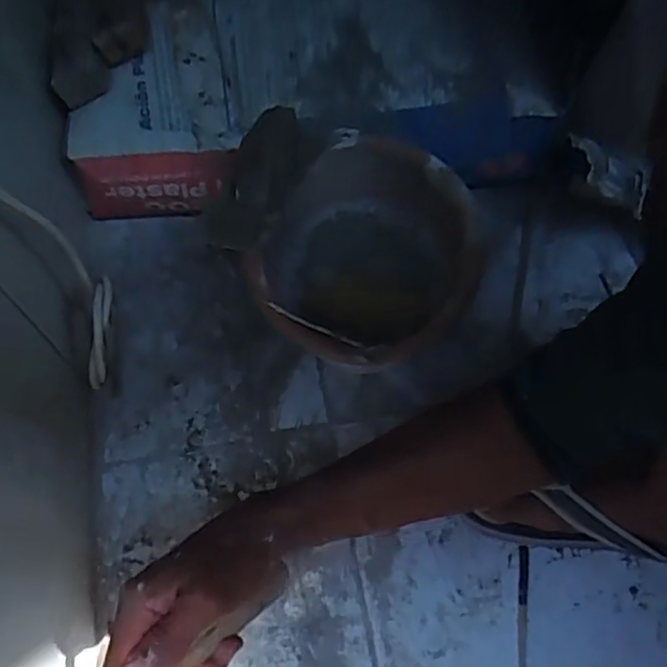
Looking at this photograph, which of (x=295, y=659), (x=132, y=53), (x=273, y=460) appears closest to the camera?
(x=295, y=659)

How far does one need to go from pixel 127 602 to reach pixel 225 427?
31.7cm

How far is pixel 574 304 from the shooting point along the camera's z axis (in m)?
0.737

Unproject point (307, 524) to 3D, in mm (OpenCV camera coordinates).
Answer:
(-17, 127, 442)

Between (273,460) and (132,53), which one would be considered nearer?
(273,460)

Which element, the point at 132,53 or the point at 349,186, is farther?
the point at 132,53

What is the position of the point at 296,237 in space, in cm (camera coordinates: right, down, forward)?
(-3.7, -9.6, 66.7)

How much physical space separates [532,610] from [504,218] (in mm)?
406

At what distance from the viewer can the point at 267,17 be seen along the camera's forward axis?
78.7 cm

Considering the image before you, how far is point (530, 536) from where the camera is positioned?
24.51 inches

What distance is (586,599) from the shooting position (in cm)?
62.0

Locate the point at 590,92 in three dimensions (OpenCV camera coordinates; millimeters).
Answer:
(267, -250, 688)

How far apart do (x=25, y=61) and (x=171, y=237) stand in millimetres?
289

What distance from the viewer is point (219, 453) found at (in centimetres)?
70.0

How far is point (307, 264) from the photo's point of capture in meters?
0.667

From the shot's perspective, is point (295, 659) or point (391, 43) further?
point (391, 43)

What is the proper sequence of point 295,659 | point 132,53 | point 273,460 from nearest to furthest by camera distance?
point 295,659 → point 273,460 → point 132,53

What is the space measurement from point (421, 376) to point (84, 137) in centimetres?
46.4

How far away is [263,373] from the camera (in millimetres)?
750

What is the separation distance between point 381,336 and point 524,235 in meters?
0.247

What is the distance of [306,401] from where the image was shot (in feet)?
2.340

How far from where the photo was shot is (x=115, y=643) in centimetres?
39.7

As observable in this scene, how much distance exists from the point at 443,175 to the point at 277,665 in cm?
48.6
